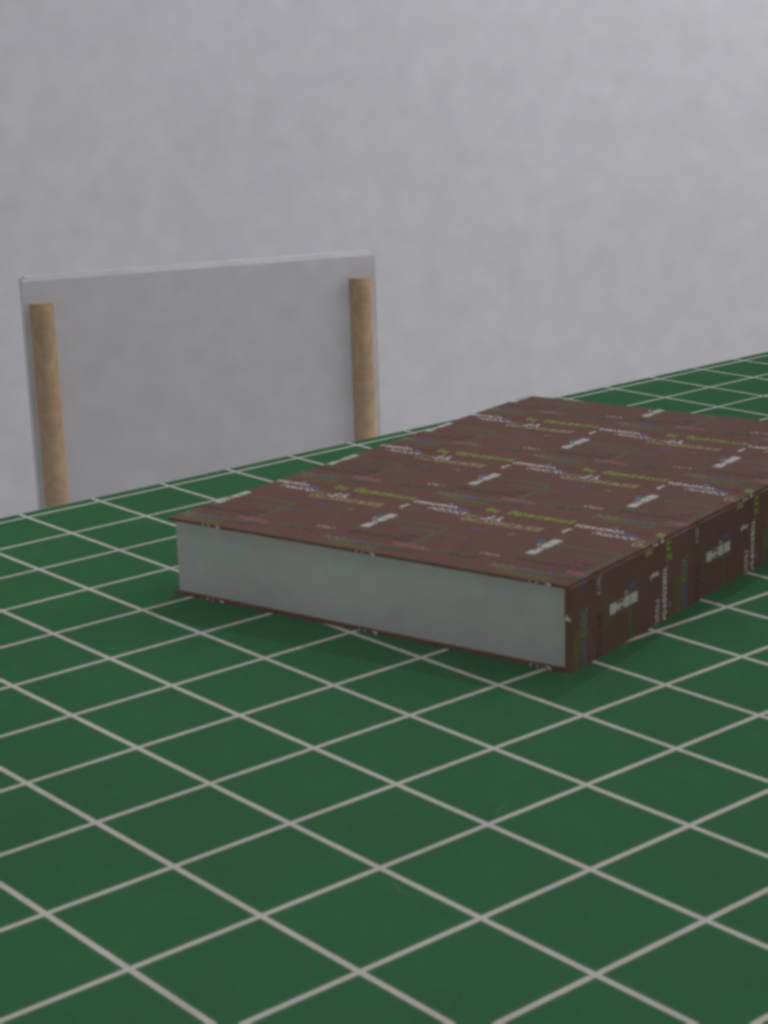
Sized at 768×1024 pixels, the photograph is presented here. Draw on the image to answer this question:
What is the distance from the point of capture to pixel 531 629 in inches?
23.66

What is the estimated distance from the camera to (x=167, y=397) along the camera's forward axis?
7.198ft

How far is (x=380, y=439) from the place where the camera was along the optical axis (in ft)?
3.04

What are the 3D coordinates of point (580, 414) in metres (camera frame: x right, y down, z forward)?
(0.087, -0.043, 0.831)

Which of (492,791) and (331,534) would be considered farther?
(331,534)

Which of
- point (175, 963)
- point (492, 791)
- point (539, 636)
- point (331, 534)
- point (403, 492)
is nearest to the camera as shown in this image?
point (175, 963)

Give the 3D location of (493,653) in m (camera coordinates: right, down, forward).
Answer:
(0.036, 0.046, 0.612)

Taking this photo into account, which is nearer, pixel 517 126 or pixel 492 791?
pixel 492 791

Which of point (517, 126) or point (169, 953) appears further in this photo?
point (517, 126)

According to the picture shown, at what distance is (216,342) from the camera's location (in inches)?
86.52

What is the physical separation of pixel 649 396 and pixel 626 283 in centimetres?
213.4

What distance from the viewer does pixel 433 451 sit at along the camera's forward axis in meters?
0.77

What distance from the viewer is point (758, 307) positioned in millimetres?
3194

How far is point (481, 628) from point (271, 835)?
0.15 m

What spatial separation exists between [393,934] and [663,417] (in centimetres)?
43.0

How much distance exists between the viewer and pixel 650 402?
3.252ft

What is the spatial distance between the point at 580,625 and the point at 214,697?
11.8cm

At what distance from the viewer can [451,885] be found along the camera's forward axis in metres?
0.45

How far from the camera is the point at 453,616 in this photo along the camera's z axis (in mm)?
619

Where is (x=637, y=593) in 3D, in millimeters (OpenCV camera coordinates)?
(84, 27, 624)

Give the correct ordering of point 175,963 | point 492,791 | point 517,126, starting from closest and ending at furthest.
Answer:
point 175,963
point 492,791
point 517,126

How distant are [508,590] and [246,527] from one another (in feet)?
0.36

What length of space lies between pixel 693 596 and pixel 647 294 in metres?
2.51
